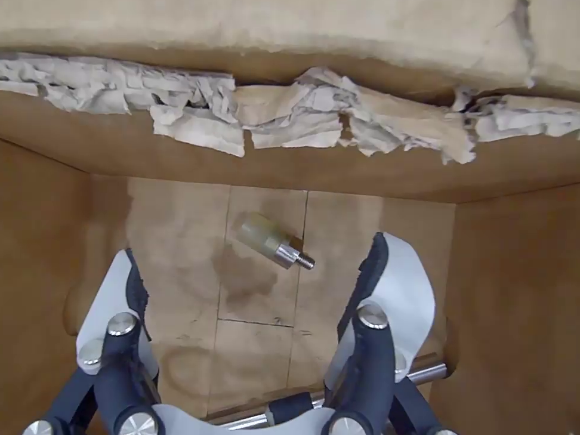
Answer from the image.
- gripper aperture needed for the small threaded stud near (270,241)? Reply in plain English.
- My estimate is 26 mm.
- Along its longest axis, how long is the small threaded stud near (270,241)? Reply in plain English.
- Around 70 mm, longest side.
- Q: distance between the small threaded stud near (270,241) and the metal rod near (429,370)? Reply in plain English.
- ~160 mm
